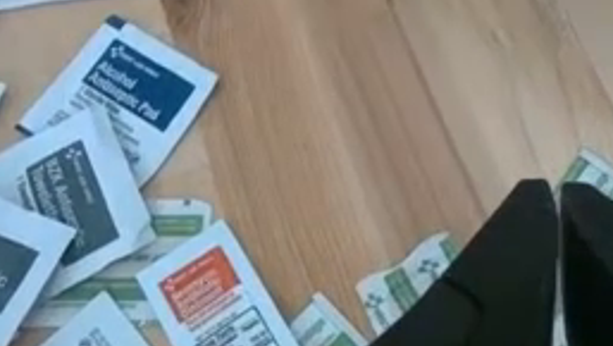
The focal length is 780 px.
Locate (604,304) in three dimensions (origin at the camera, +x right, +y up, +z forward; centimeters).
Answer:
(3.0, -1.4, 7.7)

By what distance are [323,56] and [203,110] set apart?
1.74 inches

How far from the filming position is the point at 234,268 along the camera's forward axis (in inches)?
10.19

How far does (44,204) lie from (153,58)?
58 mm

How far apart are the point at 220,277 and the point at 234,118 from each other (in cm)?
5.3

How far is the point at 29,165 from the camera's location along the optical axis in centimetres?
27.9

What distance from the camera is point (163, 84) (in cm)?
28.1

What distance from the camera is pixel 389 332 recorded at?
67 millimetres

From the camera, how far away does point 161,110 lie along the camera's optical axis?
0.915ft

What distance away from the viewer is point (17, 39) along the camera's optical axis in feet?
0.984

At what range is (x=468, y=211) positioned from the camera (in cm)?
24.6

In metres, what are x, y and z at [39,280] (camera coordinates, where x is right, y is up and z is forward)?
(-0.078, -0.031, 0.263)

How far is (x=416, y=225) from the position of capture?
0.249 m

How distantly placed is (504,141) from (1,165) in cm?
16.5

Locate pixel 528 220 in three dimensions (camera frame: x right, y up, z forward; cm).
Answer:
(2.6, -0.6, 8.9)

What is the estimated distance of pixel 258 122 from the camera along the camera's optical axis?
0.270 m

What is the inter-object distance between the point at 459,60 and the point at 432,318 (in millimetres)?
202
